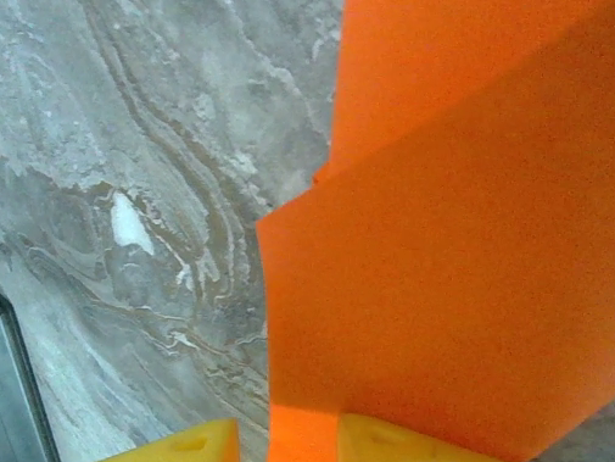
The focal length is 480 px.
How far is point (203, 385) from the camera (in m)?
0.141
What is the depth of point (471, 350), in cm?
7.0
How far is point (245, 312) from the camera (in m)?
0.115
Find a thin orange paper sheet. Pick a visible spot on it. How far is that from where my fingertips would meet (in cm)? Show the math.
Where the fingertips would meet: at (289, 439), depth ≈ 9.3 cm
Thin orange paper sheet: at (470, 285), depth ≈ 6.8 cm
Ahead = object depth - fingertip depth = 6.8 - 9.3 = -2.5 cm
Right of the fingertips ≈ 2.5 cm
Down from the fingertips ≈ -3.2 cm
Straight-line distance = √(ahead² + right² + down²) = √((-2.5)² + 2.5² + (-3.2)²) = 4.8 cm
